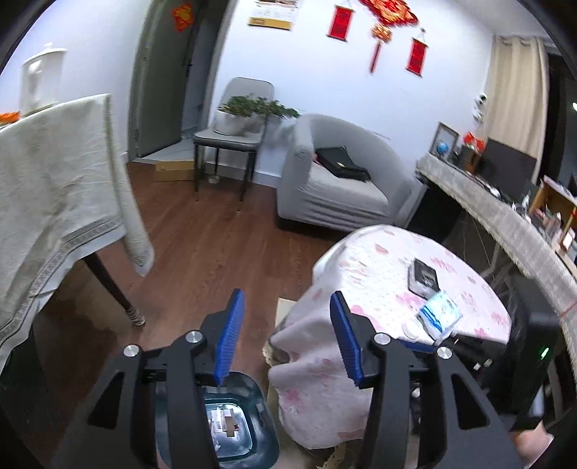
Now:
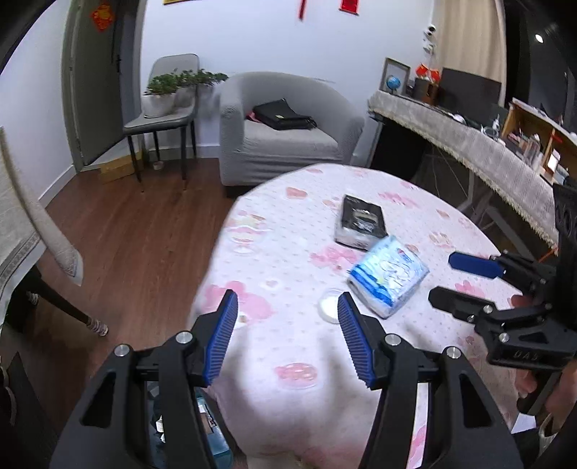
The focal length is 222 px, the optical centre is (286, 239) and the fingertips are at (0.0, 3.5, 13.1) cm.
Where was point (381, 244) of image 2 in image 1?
[437, 295]
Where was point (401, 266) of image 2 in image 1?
[448, 310]
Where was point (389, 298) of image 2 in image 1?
[440, 328]
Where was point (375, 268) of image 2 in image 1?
[434, 309]
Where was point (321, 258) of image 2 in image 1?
[401, 298]
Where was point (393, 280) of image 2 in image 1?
[443, 318]
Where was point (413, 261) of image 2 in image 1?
[454, 308]
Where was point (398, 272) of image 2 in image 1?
[446, 313]
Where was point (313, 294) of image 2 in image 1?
[399, 320]
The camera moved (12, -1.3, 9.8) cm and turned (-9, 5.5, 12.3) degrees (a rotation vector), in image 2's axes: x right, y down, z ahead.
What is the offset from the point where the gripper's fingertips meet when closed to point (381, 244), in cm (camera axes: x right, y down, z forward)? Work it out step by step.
In image 1: (437, 295)
Lens distortion: too large to triangulate
Estimated depth ≈ 20.3 cm
Right of the camera ≈ 9.2 cm
Down from the camera ≈ 0.5 cm
Offset = (right, down, depth) − fingertips = (9.2, 0.5, 20.3) − (0.0, 3.5, 13.1) = (9.2, -3.0, 7.2) cm
Between the fingers? no
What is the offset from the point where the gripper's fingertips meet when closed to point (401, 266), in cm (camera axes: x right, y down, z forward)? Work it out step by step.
In image 1: (448, 310)
Lens distortion: too large to triangulate
Estimated depth ≈ 18.7 cm
Right of the camera ≈ 10.7 cm
Down from the camera ≈ 2.6 cm
Offset = (right, down, depth) − fingertips = (10.7, 2.6, 18.7) − (0.0, 3.5, 13.1) = (10.7, -0.9, 5.6) cm
Between the fingers? no
